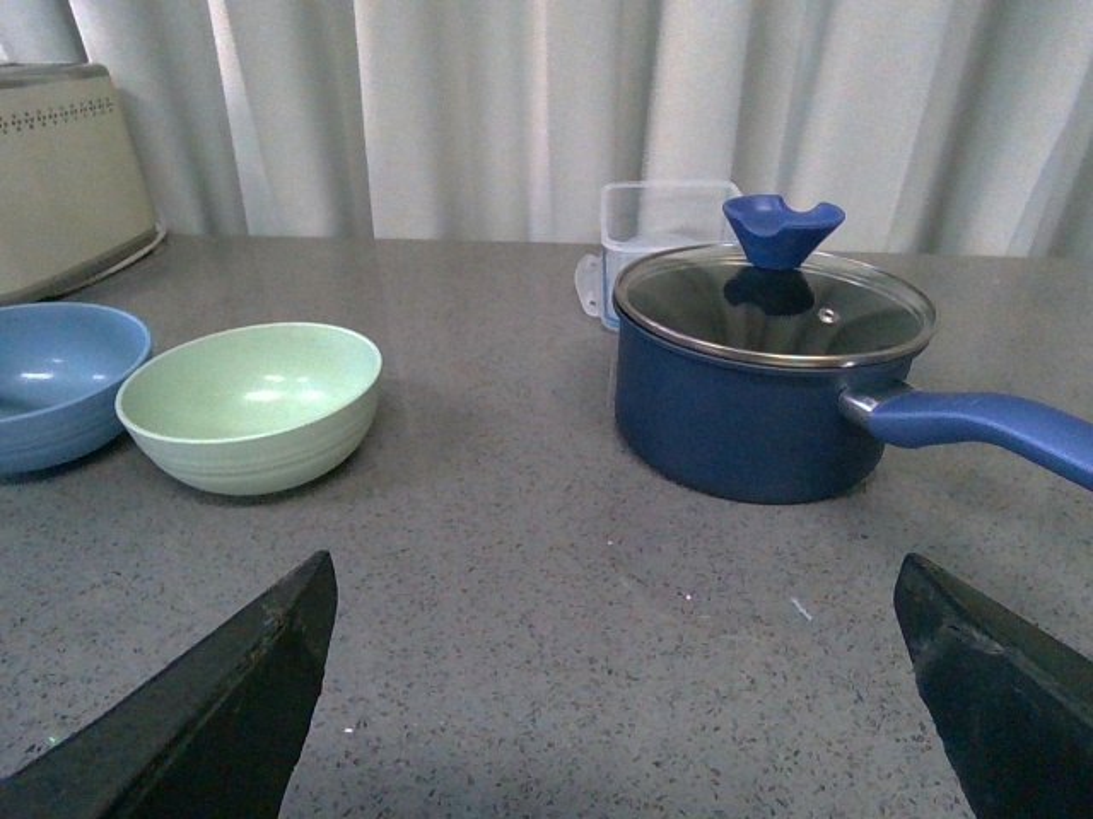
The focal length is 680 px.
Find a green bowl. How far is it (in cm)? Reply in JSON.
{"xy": [248, 410], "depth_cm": 42.2}
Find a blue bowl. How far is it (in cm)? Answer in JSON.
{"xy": [70, 354], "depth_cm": 45.5}
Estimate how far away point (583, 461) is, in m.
0.397
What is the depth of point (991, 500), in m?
0.365
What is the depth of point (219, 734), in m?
0.070
